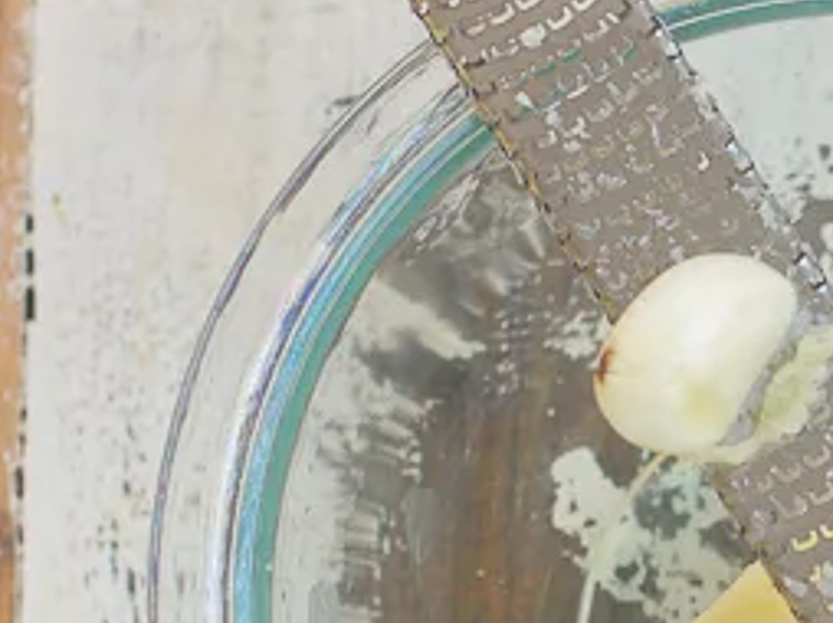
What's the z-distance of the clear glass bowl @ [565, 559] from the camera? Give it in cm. It's about 51.6cm away.
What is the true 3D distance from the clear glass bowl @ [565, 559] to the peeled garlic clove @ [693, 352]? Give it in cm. Best guess: 8.6cm.
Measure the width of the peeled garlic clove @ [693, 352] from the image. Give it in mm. 19mm, roughly.
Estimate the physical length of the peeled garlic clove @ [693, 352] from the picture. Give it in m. Roughly 0.026m at its longest.
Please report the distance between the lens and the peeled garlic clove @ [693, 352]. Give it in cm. Depth: 43.7cm.
